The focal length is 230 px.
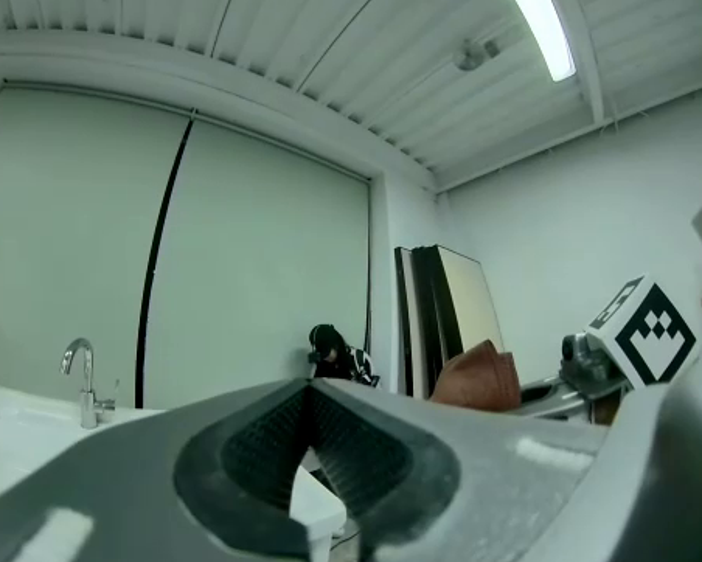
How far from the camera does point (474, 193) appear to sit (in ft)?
8.096

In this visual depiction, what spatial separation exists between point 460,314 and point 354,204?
1305 mm

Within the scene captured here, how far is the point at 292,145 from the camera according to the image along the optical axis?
1.729 metres

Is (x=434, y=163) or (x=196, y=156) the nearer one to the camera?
(x=196, y=156)

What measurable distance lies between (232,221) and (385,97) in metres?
1.569

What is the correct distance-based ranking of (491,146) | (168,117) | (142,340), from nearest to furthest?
(142,340)
(168,117)
(491,146)

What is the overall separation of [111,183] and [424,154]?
2768 millimetres

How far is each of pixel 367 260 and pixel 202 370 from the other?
157.3 cm

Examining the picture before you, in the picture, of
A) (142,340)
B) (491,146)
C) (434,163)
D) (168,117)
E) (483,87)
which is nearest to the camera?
(142,340)

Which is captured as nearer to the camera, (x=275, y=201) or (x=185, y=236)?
(x=185, y=236)

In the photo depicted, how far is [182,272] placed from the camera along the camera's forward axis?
1.131 meters

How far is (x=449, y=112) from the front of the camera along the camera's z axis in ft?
5.687

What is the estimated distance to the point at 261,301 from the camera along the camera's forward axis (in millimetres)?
1443

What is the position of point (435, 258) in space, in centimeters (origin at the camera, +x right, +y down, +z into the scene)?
(68.6, -17.4, 188.6)

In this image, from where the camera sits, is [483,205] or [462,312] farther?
[483,205]

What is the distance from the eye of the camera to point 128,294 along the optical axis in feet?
3.012

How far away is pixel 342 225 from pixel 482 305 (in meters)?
1.445

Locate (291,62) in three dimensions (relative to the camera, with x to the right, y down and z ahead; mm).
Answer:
(-359, -1561, 1227)

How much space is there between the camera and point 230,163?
4.550 feet

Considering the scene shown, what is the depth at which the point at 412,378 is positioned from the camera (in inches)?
70.51

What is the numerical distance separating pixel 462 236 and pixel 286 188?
1976 mm

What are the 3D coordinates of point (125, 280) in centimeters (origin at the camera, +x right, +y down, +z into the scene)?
(-121.0, 2.3, 91.2)

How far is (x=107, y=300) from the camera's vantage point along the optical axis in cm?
84.0
